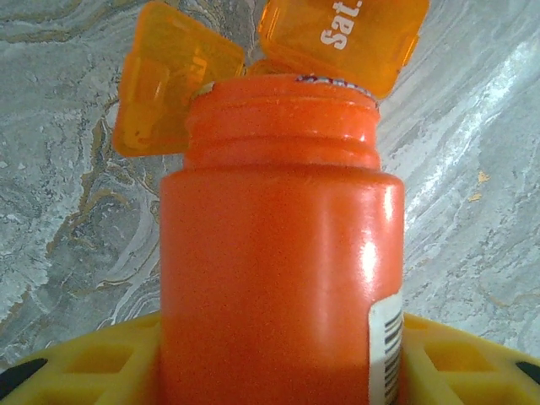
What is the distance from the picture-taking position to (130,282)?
0.14 meters

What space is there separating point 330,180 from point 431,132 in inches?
3.23

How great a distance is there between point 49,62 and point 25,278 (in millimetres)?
89

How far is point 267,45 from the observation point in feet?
0.29

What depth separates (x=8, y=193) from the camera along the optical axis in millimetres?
127

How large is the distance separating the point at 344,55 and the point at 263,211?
58mm

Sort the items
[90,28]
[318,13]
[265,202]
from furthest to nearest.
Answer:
[90,28] → [318,13] → [265,202]

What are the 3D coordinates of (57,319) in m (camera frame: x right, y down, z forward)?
(-0.096, 0.051, 0.145)

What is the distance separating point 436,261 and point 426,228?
16 mm

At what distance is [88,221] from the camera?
0.13m

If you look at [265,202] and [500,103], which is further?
[500,103]

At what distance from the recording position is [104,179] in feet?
0.41

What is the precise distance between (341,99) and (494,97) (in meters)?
0.08

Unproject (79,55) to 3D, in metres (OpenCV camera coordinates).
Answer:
(-0.066, -0.050, 0.111)

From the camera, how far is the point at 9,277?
0.14m

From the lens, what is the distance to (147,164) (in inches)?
4.80

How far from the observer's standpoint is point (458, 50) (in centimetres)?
10.8

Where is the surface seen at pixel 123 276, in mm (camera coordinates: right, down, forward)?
(-63, 30, 137)

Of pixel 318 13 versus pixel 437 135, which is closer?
pixel 318 13

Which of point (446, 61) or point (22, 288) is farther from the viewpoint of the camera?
point (22, 288)

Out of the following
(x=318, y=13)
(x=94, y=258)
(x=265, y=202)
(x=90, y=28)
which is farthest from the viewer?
(x=94, y=258)

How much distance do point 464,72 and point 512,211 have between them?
0.182 feet

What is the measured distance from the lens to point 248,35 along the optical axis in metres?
0.11
